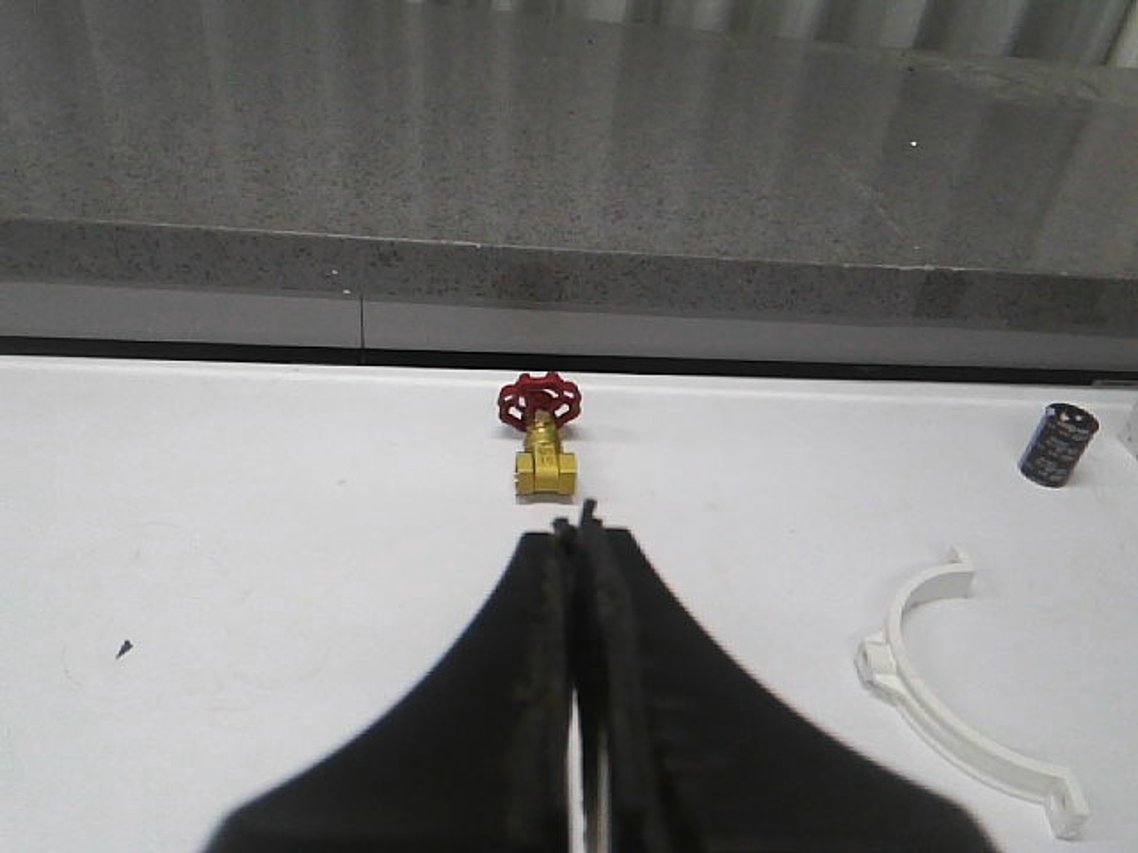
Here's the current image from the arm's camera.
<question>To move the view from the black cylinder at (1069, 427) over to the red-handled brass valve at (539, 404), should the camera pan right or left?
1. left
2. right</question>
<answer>1</answer>
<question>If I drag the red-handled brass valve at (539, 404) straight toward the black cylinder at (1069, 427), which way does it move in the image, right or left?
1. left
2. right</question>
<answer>2</answer>
